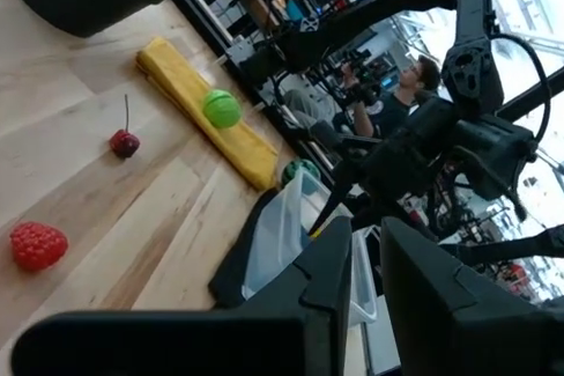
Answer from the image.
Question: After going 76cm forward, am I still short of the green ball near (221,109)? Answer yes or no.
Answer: No

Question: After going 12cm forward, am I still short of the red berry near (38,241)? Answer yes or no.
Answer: No

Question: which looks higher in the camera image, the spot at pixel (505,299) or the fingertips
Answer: The fingertips

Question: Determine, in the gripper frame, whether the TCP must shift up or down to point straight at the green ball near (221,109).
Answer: down

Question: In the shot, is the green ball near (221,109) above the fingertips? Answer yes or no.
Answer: Yes

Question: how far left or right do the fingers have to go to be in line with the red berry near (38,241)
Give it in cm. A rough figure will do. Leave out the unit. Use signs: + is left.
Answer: 17

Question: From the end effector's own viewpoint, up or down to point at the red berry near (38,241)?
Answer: down

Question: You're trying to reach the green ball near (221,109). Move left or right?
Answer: left

